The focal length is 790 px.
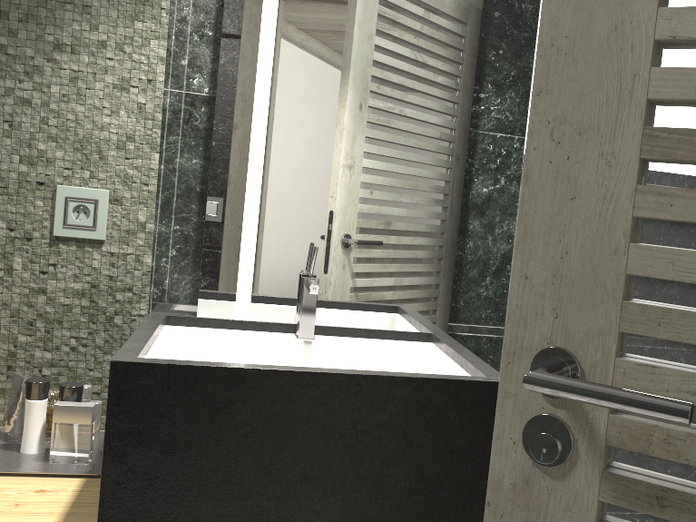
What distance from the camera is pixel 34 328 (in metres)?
2.13

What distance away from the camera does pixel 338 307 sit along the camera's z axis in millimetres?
2176

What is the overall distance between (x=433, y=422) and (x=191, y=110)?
1053 millimetres

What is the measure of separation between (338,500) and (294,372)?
0.92 ft

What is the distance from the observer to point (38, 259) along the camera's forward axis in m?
2.12

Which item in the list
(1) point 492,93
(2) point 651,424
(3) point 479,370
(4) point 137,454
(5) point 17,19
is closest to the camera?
(2) point 651,424

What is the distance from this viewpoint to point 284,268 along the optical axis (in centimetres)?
215

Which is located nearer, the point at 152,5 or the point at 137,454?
the point at 137,454

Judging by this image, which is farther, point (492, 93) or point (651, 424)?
point (492, 93)

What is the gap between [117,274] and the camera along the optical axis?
215cm

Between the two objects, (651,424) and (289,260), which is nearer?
(651,424)

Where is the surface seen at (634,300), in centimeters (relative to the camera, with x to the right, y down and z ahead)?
(33, 4, 88)

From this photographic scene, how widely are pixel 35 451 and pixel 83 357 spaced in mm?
285

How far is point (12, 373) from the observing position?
84.2 inches

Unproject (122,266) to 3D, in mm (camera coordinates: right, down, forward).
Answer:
(-576, 14, 2145)

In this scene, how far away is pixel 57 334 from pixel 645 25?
5.69 feet

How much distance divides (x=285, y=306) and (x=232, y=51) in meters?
0.68

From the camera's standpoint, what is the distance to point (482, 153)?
2.23 metres

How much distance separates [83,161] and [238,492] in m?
0.98

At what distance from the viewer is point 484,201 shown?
2243mm

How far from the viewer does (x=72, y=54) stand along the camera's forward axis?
2088 millimetres

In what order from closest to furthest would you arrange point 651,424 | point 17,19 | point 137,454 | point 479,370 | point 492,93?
point 651,424 → point 137,454 → point 479,370 → point 17,19 → point 492,93

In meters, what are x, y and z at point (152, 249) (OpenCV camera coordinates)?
(-0.50, -0.03, 2.15)
